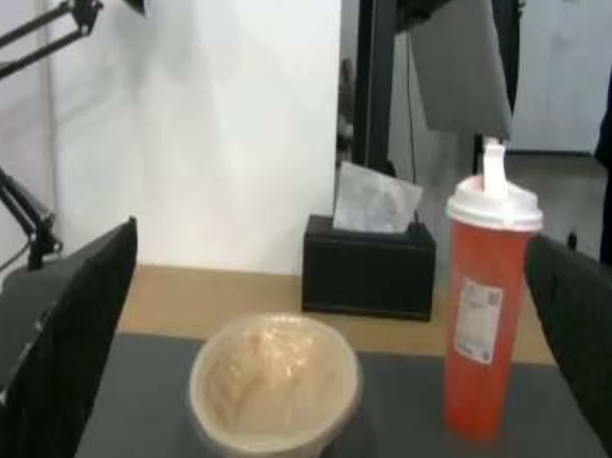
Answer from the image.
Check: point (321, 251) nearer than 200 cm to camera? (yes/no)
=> Yes.
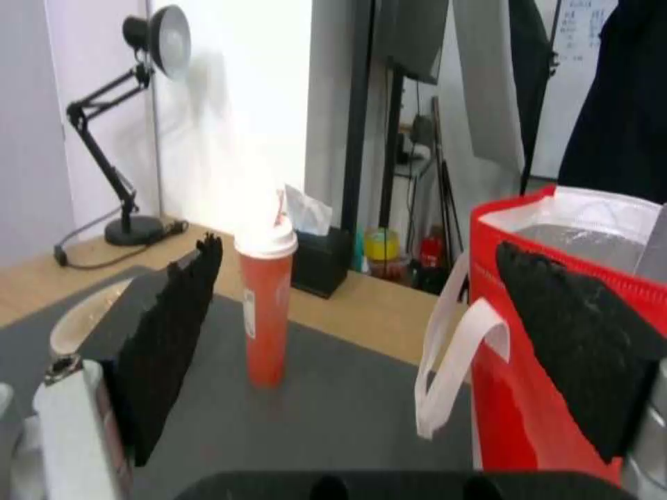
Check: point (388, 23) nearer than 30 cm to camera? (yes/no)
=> No.
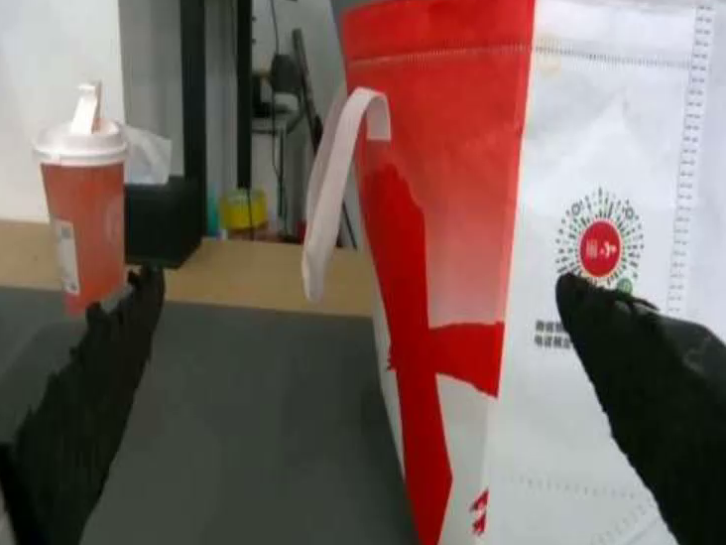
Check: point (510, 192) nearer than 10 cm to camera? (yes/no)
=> No.
